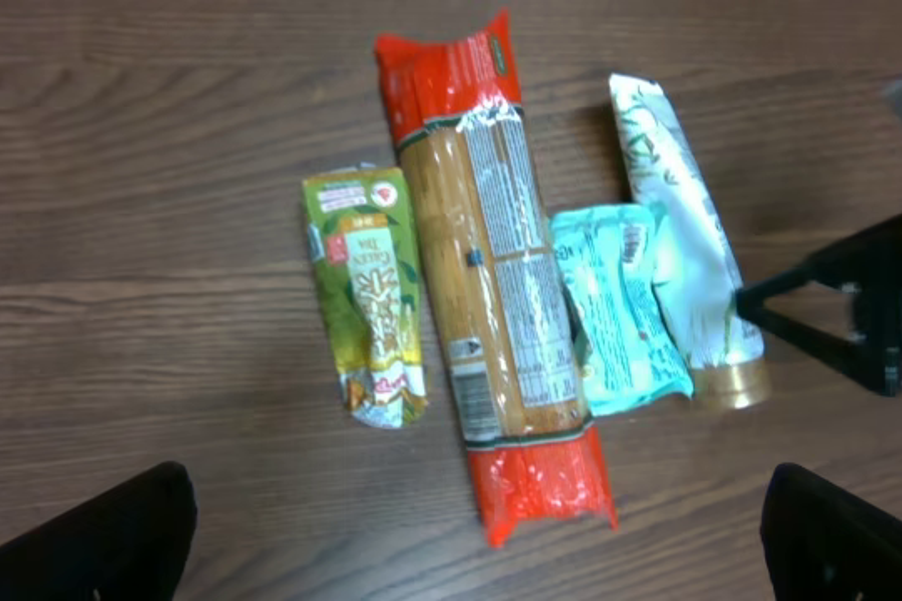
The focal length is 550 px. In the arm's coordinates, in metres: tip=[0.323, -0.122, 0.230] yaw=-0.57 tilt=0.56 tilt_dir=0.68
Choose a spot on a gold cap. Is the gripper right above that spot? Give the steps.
Gold cap: pixel (732, 386)
Going straight down, the gripper lands at: (394, 392)
Gap right in the image ≈ 0.198 m
Gap up in the image ≈ 0.002 m
Image right, in the arm's axes = (cos(yaw), sin(yaw)) = (cos(-0.57), sin(-0.57)) = (0.842, -0.540)
Image up, in the arm's axes = (-sin(yaw), cos(yaw)) = (0.540, 0.842)
Move = gap right × image right + gap up × image up = 0.198 × (0.842, -0.540) + 0.002 × (0.540, 0.842) = (0.168, -0.105) m
New position = tip + move = (0.323, -0.122) + (0.168, -0.105) = (0.491, -0.227) m
Length of the move = √(0.168² + (-0.105)²) = 0.198 m
Lined up (within 0.02 m)? 0.198 ≥ 0.02, so no
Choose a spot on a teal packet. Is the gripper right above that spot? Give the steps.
Teal packet: pixel (603, 234)
Going straight down, the gripper lands at: (394, 392)
Gap right in the image ≈ 0.124 m
Gap up in the image ≈ 0.092 m
Image right, in the arm's axes = (cos(yaw), sin(yaw)) = (cos(-0.57), sin(-0.57)) = (0.842, -0.540)
Image up, in the arm's axes = (-sin(yaw), cos(yaw)) = (0.540, 0.842)
Move = gap right × image right + gap up × image up = 0.124 × (0.842, -0.540) + 0.092 × (0.540, 0.842) = (0.154, 0.011) m
New position = tip + move = (0.323, -0.122) + (0.154, 0.011) = (0.477, -0.111) m
Length of the move = √(0.154² + 0.011²) = 0.154 m
Lined up (within 0.02 m)? 0.154 ≥ 0.02, so no
